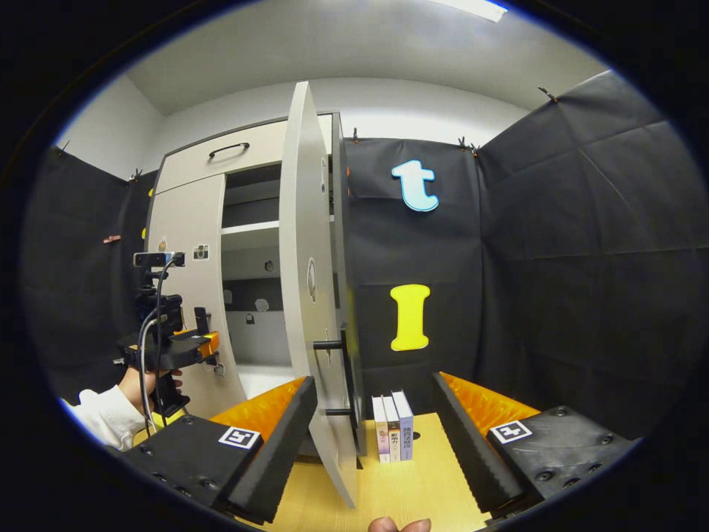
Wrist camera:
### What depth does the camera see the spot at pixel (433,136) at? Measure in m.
1.072 m

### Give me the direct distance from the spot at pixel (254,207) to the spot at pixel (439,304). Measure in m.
0.857 m

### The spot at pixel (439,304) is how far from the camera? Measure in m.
0.954 m

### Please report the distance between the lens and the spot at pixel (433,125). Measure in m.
1.087 m

